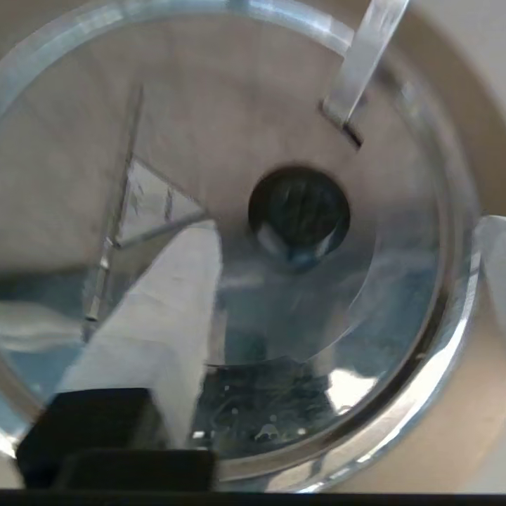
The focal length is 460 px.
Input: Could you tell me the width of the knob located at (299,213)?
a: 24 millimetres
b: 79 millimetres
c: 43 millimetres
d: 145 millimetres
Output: c
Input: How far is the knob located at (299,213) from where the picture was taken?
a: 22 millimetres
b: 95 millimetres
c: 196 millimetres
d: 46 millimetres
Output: c
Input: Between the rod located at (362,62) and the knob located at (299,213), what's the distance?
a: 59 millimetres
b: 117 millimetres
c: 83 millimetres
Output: c
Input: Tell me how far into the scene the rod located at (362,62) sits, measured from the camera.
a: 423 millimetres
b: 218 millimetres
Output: b
